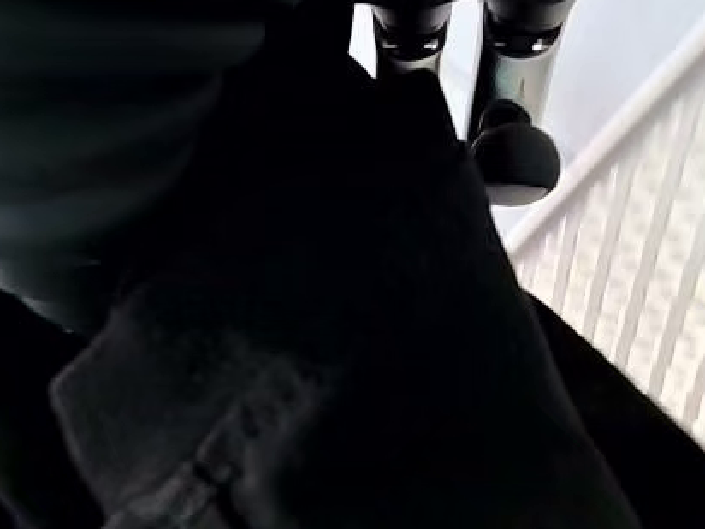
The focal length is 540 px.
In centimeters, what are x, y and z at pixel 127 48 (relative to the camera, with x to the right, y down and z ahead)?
(-2.6, -2.4, 6.3)

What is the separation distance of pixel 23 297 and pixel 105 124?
0.111 ft

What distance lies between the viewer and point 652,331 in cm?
26.3

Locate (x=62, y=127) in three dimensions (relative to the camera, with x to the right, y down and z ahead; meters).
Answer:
(-0.035, -0.016, 0.066)

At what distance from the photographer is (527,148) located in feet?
0.453

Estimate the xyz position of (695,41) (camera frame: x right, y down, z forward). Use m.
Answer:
(0.134, -0.086, 0.220)

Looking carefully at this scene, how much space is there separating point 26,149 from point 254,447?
50mm

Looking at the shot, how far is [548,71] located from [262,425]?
9.5 centimetres

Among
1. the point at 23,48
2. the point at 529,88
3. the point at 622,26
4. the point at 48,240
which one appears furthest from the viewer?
the point at 622,26

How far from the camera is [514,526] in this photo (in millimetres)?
76

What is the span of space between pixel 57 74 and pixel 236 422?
0.052m

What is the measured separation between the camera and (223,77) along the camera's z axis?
0.266 feet

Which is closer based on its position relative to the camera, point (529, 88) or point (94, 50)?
point (94, 50)

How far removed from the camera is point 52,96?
0.207 ft

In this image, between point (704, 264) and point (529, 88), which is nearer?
point (529, 88)

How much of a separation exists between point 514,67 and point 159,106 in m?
0.082

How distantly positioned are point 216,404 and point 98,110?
4.4 centimetres

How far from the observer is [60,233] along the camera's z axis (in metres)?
0.078

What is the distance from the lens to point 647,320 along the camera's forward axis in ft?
0.860

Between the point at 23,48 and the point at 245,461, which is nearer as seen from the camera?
the point at 23,48

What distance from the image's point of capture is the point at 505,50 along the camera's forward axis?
0.117 meters

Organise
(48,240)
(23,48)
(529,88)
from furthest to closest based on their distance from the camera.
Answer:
1. (529,88)
2. (48,240)
3. (23,48)

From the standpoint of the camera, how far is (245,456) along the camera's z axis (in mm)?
80
